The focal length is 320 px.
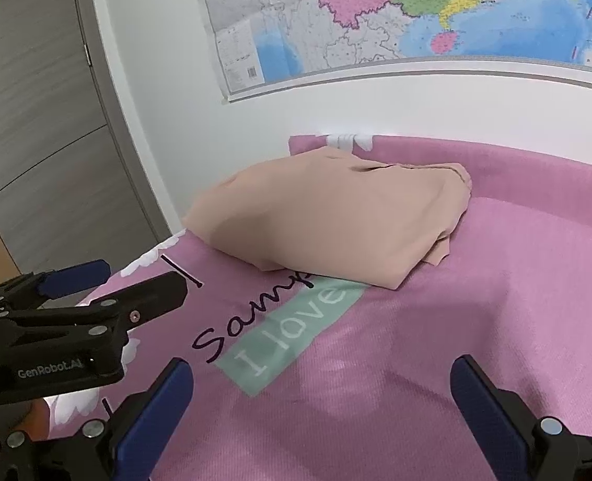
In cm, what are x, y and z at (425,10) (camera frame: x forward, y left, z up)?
(30.2, -15.0, 29.0)

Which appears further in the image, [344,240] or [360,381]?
[344,240]

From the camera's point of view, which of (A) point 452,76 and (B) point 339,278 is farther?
(A) point 452,76

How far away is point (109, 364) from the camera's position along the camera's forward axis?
88 mm

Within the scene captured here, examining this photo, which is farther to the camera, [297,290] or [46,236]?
[46,236]

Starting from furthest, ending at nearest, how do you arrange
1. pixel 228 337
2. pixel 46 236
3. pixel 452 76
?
pixel 46 236, pixel 452 76, pixel 228 337

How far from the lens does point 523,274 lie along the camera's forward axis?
205 millimetres

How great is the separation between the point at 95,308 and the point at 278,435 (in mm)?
120

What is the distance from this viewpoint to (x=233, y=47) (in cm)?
58.9

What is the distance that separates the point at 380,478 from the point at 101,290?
0.390 m

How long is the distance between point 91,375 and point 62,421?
8.15 inches

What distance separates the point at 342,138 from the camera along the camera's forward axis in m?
0.502

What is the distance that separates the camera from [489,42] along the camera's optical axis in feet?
0.881

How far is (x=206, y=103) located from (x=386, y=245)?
719 mm

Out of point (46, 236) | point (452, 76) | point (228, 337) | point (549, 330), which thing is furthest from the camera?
point (46, 236)

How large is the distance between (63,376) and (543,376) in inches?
8.99

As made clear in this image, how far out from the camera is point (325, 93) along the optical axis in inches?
19.43

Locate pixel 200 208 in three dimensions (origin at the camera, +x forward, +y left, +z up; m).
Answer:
(0.429, 0.130, 0.045)

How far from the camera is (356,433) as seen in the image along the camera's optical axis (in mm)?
148

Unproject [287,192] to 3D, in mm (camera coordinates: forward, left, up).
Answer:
(325, 9, 49)

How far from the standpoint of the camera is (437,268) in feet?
0.797

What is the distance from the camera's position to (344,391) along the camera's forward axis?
0.573ft

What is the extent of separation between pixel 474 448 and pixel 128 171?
1.471 metres
